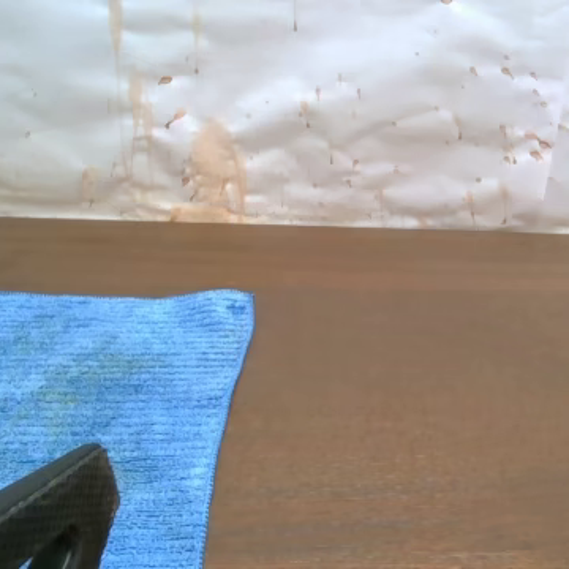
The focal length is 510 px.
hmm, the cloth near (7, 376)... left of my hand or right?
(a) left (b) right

(a)

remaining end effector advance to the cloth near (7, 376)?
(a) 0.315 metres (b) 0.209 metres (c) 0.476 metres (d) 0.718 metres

(b)

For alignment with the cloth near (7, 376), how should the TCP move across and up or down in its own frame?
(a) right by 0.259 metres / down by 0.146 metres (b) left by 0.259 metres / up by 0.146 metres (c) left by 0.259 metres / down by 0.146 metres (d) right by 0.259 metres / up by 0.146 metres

(c)

